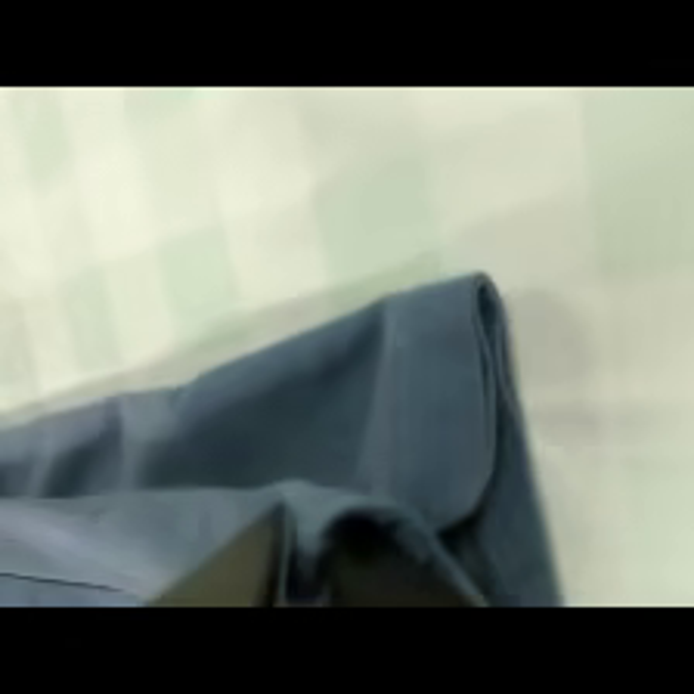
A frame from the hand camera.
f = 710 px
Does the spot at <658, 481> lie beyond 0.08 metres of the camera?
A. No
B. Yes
B

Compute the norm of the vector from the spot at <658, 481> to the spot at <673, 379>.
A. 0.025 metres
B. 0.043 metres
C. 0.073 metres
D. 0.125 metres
A

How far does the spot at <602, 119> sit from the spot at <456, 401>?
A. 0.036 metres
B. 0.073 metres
B

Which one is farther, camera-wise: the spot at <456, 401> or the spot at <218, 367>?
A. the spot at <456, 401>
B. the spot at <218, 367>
B

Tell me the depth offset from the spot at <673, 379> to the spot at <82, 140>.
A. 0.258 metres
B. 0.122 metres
B

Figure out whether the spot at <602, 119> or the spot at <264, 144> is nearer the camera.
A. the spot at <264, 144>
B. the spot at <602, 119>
B

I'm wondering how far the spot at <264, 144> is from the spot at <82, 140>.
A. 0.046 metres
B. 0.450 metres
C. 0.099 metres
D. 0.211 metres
C

